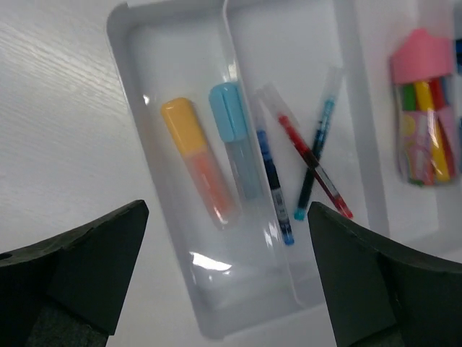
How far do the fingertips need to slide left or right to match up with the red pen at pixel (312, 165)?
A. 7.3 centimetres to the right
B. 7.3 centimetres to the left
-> A
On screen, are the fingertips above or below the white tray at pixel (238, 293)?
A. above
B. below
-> A
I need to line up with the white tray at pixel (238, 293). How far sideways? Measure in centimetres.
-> 0.7 centimetres to the right
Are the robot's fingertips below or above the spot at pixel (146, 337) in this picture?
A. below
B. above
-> B
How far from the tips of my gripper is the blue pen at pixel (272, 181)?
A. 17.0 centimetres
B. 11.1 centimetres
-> B
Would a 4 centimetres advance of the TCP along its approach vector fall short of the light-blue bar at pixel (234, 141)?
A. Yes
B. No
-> A
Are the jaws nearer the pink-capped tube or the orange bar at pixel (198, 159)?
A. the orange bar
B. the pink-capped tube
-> A
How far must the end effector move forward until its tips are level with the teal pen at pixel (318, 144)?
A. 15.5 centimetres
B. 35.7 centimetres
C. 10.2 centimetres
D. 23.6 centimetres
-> C
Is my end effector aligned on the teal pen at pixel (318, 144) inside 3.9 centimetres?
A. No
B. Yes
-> A
